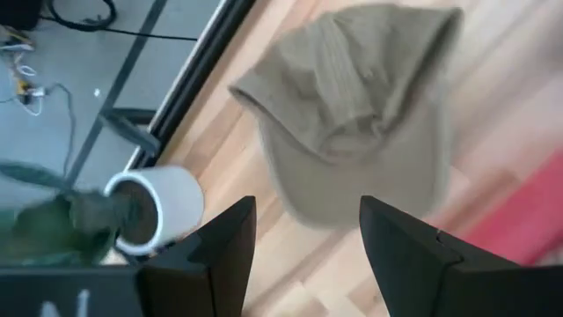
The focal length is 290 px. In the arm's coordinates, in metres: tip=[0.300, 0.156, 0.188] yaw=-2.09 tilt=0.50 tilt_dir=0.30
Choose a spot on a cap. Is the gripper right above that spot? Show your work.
Cap: at (361, 115)
Spot straight below the gripper: (365, 176)
Error right in the image ≈ -0.002 m
Error up in the image ≈ 0.060 m
Image right, in the arm's axes = (cos(yaw), sin(yaw)) = (cos(-2.09), sin(-2.09)) = (-0.496, -0.868)
Image up, in the arm's axes = (-sin(yaw), cos(yaw)) = (0.868, -0.496)
Move = error right · image right + error up · image up = -0.002 · (-0.496, -0.868) + 0.060 · (0.868, -0.496) = (0.053, -0.028) m
Target = tip + move = (0.300, 0.156) + (0.053, -0.028) = (0.353, 0.128) m
Distance to move = √(0.053² + (-0.028)²) = 0.060 m
Lined up (within 0.02 m)? 0.060 ≥ 0.02, so no
